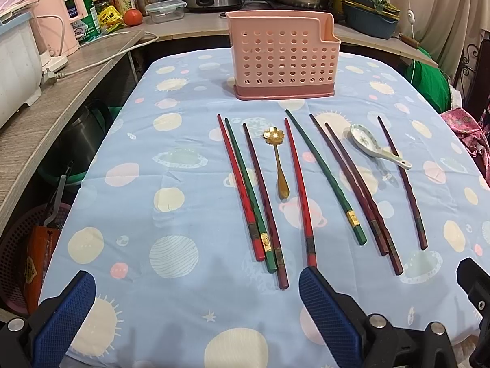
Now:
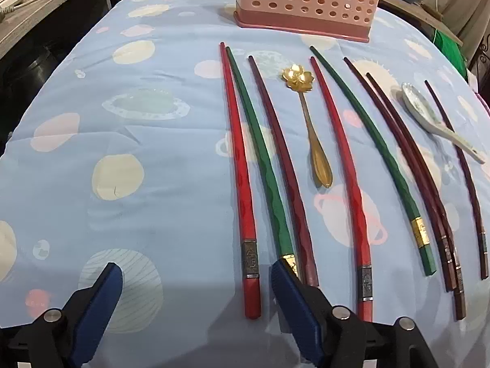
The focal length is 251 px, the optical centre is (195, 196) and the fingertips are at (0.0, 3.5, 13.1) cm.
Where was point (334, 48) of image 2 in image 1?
[303, 107]
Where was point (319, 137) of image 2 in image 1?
[284, 171]
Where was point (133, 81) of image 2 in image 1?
[170, 143]
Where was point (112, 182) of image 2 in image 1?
[166, 202]
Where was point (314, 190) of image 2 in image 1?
[279, 201]
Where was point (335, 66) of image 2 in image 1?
[301, 123]
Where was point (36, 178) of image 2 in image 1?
[114, 201]
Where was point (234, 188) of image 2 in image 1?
[239, 200]
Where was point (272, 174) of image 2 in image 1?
[253, 194]
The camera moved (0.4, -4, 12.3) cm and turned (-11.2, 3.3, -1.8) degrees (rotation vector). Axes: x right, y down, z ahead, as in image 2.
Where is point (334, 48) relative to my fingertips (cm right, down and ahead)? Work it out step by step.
In image 1: (303, 107)
Lens distortion: too large to triangulate
Depth: about 21.3 cm
Right of the camera: about 15.6 cm
Down from the camera: about -16.6 cm
Offset = (right, down, depth) - fingertips = (15.6, -16.6, 21.3) - (0.0, 3.5, 13.1) = (15.6, -20.1, 8.2) cm
Would the fingertips close on that exact spot? no
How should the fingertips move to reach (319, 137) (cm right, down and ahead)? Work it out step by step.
In image 1: (284, 171)
Lens distortion: too large to triangulate
Depth: about 15.8 cm
Right of the camera: about 8.7 cm
Down from the camera: about -4.2 cm
Offset = (right, down, depth) - fingertips = (8.7, -4.2, 15.8) - (0.0, 3.5, 13.1) = (8.7, -7.7, 2.7) cm
Would the fingertips close on that exact spot? no
